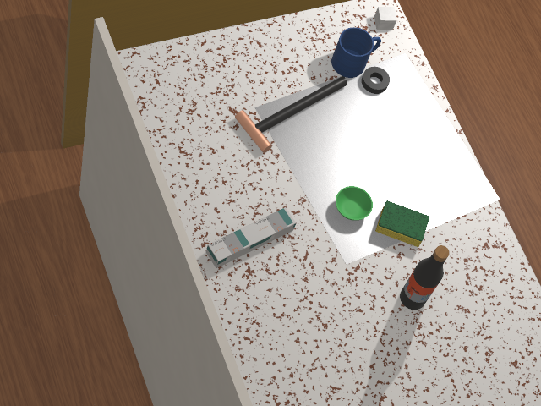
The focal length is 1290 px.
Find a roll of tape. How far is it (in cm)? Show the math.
Location: (373, 85)
Opposite edges: (364, 74), (387, 86)
Size in pixels = √((387 − 364)² + (86 − 74)²) = 26 px
True size ≈ 6.3 cm
Depth = focal length × true size ÷ size in pixels = 1290 × 6.3 ÷ 26 = 312.6 cm
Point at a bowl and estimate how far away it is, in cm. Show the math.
Location: (353, 203)
Opposite edges: (336, 203), (372, 203)
Size in pixels = 372 − 336 = 36 px
True size ≈ 8.3 cm
Depth = focal length × true size ÷ size in pixels = 1290 × 8.3 ÷ 36 = 297.4 cm
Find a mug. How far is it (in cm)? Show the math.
Location: (353, 52)
Opposite edges: (343, 75), (364, 31)
Size in pixels = √((364 − 343)² + (75 − 31)²) = 49 px
True size ≈ 11.7 cm
Depth = focal length × true size ÷ size in pixels = 1290 × 11.7 ÷ 49 = 308.0 cm
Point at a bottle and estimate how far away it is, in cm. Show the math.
Location: (424, 279)
Opposite edges: (414, 269), (437, 284)
Size in pixels = √((437 − 414)² + (284 − 269)²) = 27 px
True size ≈ 5.9 cm
Depth = focal length × true size ÷ size in pixels = 1290 × 5.9 ÷ 27 = 281.9 cm
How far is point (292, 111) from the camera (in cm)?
302.5
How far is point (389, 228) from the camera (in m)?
2.906
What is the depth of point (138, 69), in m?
3.035
